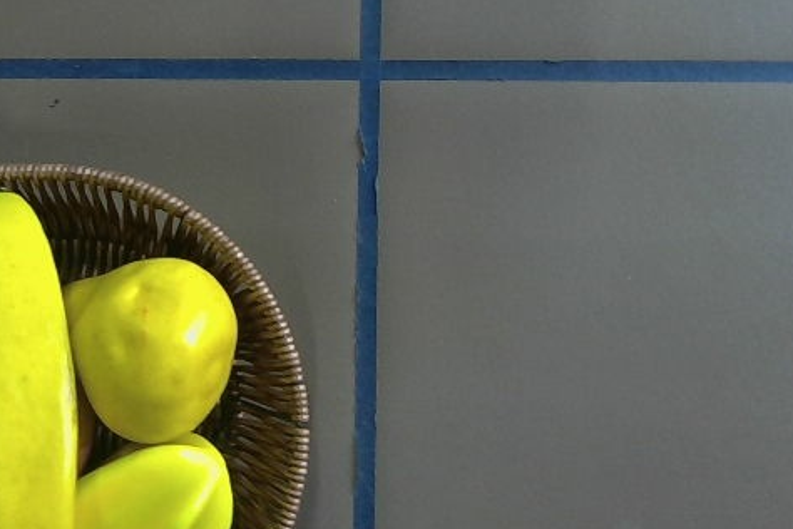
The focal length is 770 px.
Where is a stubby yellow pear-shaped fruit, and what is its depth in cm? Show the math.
Location: (149, 345)
Edge pixels: (130, 265), (187, 435)
Apparent size = √((187 - 130)² + (435 - 265)²) = 179 px
Real size ≈ 7.5 cm
Depth = focal length × real size / apparent size = 770 × 7.5 / 179 = 32.3 cm
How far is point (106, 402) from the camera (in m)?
0.308
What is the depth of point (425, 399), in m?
0.376
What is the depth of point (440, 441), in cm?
37.4
